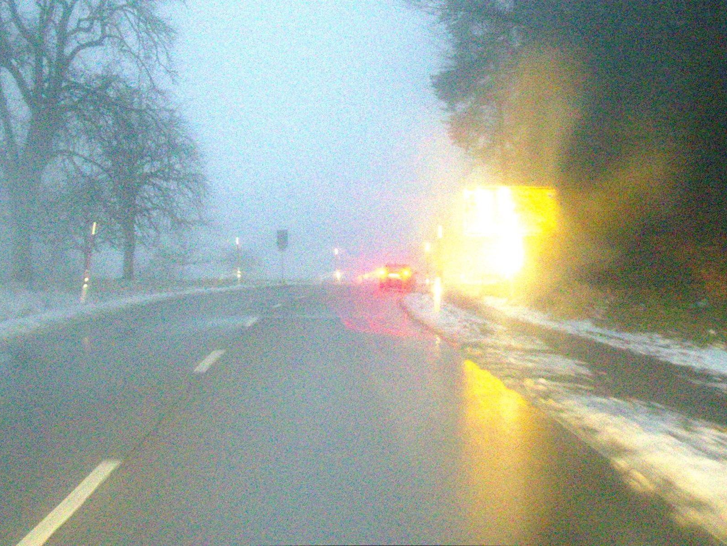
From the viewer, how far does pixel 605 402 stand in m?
16.0

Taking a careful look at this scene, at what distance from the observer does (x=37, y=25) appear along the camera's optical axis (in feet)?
179

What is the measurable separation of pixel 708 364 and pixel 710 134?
698 cm

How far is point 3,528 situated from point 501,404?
46.8 metres

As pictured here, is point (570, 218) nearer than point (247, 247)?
Yes

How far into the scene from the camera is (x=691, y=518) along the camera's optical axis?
886cm

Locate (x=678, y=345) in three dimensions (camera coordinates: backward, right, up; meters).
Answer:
(-27.94, 5.65, -1.28)

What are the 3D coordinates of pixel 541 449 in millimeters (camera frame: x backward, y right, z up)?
(-54455, 6244, -6129)

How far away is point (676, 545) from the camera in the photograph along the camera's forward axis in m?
8.07

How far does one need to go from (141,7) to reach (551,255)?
687 inches

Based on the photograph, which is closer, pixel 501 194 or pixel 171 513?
pixel 171 513

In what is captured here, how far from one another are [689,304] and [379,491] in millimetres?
24903

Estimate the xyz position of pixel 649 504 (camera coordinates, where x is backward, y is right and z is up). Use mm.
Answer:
(-9527, 1749, -1406)

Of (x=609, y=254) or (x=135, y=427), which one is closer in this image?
(x=135, y=427)

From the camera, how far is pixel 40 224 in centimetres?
5471

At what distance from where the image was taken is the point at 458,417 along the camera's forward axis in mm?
54736

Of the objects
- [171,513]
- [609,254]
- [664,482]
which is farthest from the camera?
[609,254]

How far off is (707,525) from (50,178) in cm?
4886

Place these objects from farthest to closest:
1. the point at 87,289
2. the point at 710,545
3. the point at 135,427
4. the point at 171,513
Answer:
the point at 87,289 → the point at 135,427 → the point at 171,513 → the point at 710,545

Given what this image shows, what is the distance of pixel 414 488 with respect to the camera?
9.93 metres

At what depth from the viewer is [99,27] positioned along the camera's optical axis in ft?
186

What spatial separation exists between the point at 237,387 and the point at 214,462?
5531 mm

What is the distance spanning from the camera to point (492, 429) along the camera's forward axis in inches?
2151
